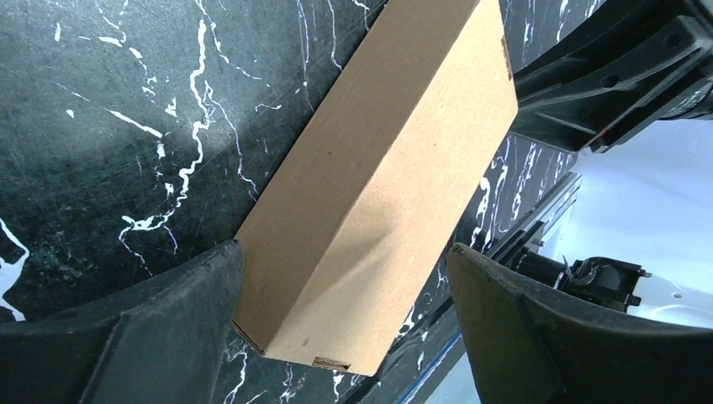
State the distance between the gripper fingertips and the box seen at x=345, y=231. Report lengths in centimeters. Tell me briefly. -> The box sits 1.4 cm from the gripper's fingertips.
